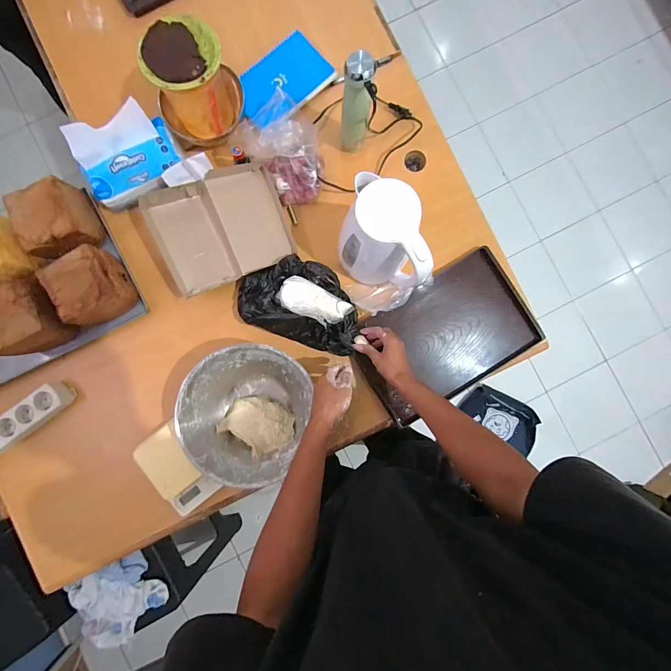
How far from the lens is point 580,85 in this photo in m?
1.36

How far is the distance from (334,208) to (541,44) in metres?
1.54

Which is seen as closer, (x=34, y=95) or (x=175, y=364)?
(x=175, y=364)

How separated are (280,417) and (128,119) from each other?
636 mm

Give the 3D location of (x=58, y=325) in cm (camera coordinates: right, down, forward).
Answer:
(-53.4, -2.0, 64.5)

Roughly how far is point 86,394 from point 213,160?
56.3 centimetres

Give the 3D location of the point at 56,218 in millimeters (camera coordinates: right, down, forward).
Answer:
(-515, -217, 619)

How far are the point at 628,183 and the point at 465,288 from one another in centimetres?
124.7

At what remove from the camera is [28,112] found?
137.8cm

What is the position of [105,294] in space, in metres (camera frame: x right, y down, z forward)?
(-0.428, -0.077, 0.624)

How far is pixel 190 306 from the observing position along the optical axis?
0.72 meters

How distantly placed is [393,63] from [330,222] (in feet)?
1.23

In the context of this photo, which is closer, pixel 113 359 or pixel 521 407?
pixel 113 359

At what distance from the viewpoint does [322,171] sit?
71.0 centimetres

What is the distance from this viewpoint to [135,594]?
901mm

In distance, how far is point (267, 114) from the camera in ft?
2.17

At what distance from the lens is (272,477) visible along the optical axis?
62.8cm

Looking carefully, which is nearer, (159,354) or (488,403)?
(159,354)

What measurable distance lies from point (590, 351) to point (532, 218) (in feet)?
2.01

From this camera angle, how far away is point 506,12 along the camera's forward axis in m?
1.48

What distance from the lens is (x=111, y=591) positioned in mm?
890
